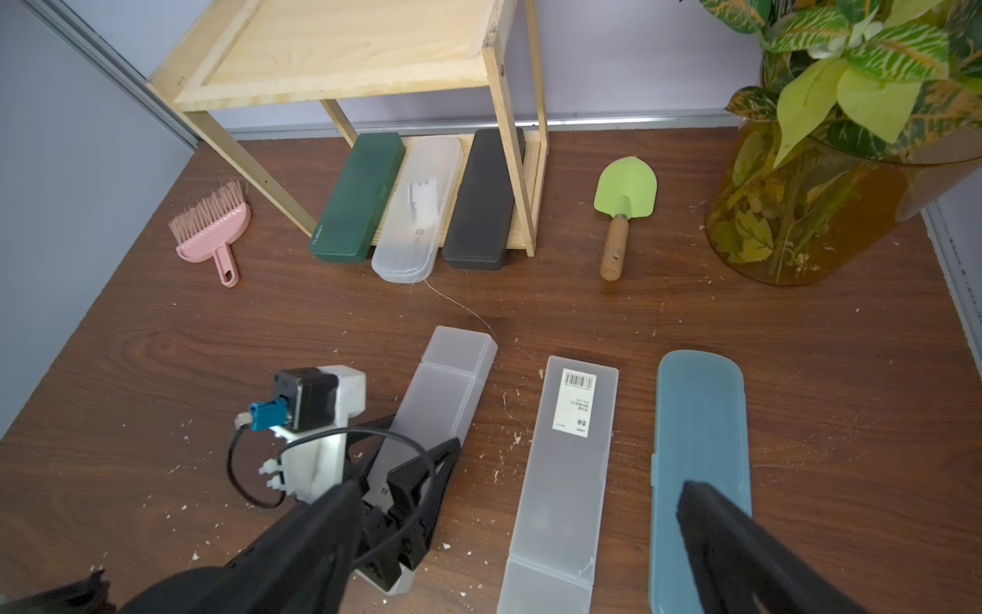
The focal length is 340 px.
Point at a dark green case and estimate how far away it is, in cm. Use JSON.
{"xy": [361, 196], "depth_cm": 48.1}
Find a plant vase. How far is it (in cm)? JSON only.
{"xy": [797, 213], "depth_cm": 30.4}
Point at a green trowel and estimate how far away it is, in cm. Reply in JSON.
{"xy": [624, 192], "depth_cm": 44.8}
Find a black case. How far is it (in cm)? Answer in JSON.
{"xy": [486, 196], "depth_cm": 43.9}
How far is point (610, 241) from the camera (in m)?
0.406
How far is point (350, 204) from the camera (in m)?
0.476
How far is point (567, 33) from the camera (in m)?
0.429
